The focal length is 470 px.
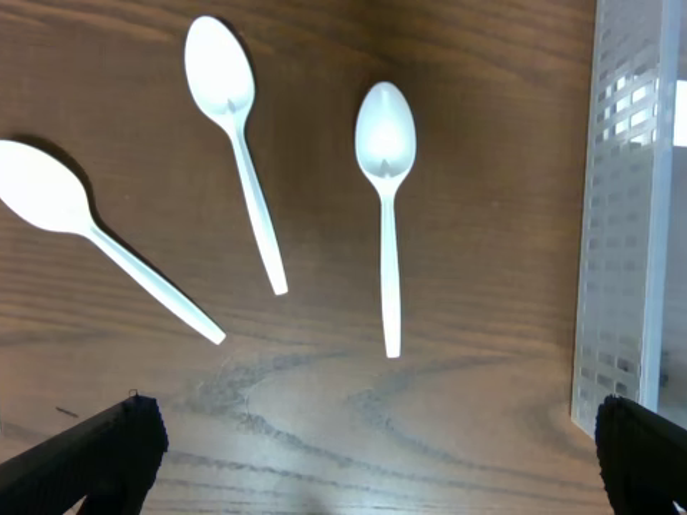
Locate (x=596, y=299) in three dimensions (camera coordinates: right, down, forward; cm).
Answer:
(15.8, 2.6, 27.9)

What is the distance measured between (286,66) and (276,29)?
0.080 ft

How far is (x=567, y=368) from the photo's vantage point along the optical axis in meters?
0.300

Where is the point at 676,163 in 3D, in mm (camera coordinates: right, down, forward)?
(228, -64, 302)

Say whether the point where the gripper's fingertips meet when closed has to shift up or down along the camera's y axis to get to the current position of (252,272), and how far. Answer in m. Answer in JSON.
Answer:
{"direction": "up", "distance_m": 0.025}

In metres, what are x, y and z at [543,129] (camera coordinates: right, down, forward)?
(0.133, -0.086, 0.301)

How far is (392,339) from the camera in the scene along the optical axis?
29.6cm

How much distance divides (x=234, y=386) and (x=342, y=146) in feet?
0.540

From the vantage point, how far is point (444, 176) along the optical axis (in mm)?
298

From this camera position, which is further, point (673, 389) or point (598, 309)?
point (673, 389)

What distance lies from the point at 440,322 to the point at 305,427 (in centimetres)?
10.7

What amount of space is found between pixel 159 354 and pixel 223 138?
0.454 ft

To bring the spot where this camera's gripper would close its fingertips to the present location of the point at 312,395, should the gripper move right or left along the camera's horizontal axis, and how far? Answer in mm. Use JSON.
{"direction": "left", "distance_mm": 24}

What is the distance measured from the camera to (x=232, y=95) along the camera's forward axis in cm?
28.6

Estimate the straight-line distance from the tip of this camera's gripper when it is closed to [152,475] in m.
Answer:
0.045

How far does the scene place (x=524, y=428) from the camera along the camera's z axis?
29.8 cm

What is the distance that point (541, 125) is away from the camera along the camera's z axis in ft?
0.989

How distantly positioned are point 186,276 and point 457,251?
170mm

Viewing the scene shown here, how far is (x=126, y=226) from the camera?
0.290 meters

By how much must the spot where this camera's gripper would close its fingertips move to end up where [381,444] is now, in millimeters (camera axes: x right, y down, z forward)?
(19, 85, 200)

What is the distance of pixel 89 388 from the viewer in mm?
288

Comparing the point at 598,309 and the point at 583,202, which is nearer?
the point at 598,309

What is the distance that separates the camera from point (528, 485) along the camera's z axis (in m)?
0.298

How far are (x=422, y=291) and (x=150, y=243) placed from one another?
17.1 centimetres

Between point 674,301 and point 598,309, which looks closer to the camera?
point 598,309
